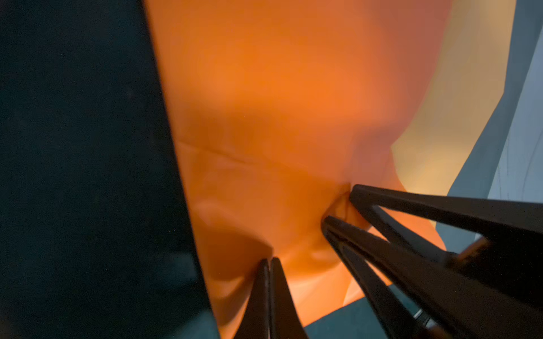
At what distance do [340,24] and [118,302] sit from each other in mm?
131

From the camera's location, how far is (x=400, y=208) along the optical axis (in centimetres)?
10.9

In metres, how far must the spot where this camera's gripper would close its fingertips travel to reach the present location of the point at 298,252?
0.020

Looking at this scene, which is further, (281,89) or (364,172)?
(364,172)

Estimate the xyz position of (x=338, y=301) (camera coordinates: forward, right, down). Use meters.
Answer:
(0.147, 0.054, 0.099)

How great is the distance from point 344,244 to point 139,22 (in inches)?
4.73

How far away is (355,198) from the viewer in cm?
12.3

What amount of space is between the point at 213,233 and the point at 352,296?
0.481ft

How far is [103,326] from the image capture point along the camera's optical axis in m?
0.063

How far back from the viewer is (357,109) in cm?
10.3

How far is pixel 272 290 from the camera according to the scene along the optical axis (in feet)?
0.236

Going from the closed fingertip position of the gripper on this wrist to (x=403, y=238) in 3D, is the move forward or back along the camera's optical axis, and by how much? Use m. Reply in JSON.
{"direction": "forward", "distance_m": 0.019}

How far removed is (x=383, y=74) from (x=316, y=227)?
0.088 meters

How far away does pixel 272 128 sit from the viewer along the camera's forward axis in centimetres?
7.9

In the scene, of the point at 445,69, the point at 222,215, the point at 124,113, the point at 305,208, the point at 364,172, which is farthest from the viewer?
the point at 445,69

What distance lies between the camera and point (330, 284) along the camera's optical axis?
0.131 m

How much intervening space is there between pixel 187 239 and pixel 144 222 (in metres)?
0.016

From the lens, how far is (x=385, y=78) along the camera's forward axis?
0.352 ft

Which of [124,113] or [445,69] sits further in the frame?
[445,69]

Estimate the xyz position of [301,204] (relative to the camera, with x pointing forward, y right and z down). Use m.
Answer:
(0.099, 0.017, 0.020)

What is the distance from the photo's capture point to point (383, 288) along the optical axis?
10.0 cm

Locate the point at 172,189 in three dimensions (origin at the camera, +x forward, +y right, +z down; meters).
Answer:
(0.065, -0.033, 0.008)

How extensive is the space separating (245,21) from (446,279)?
4.27 inches

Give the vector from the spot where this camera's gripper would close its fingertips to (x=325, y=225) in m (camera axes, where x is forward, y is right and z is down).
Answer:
(0.016, 0.033, -0.018)

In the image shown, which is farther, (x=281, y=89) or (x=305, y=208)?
(x=305, y=208)

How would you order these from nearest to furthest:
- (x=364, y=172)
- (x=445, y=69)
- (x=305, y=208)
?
(x=305, y=208) < (x=364, y=172) < (x=445, y=69)

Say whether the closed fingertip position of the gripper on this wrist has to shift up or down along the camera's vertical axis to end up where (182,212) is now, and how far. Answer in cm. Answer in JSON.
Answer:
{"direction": "up", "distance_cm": 3.5}
